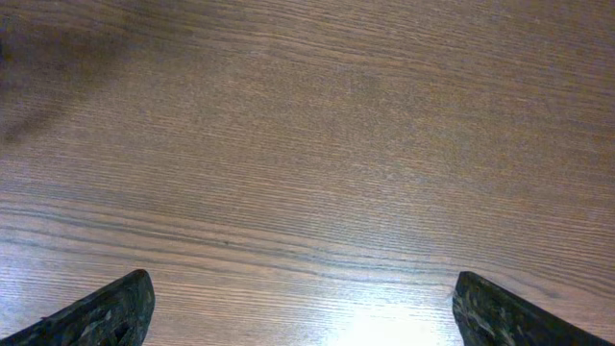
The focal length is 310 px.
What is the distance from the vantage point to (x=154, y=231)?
0.784 ft

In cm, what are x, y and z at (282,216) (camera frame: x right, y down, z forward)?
(-1.7, 3.6, 25.0)

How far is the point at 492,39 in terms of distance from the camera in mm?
269

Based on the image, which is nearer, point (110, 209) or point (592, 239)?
point (110, 209)

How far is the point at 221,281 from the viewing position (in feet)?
0.80

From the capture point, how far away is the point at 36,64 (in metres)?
0.23

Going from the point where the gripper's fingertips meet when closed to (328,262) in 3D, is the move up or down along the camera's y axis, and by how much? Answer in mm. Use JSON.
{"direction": "down", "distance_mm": 39}

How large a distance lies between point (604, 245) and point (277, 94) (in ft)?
1.06

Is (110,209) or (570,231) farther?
(570,231)

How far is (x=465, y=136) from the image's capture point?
26.7 centimetres

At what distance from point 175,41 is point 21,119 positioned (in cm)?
12.6

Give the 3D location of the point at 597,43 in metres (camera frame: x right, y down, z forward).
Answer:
(0.265, -0.116, 0.281)

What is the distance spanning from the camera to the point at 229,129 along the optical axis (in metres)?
0.24

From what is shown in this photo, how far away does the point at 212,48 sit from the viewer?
9.59 inches

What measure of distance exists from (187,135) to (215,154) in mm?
26

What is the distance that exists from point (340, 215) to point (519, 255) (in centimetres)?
16.5

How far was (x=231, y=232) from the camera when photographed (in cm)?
24.5

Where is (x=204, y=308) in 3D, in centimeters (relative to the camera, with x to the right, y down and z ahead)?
(-7.9, 10.7, 24.3)

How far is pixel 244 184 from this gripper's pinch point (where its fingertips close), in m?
0.16

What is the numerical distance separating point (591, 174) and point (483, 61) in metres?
0.14

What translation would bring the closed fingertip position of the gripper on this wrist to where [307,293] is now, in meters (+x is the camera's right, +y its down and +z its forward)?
(0.002, 0.064, 0.157)

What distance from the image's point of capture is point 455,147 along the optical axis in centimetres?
26.6

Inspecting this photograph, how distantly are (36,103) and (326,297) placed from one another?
0.876 feet

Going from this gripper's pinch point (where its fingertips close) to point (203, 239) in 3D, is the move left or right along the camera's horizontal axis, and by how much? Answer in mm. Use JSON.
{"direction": "left", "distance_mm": 79}
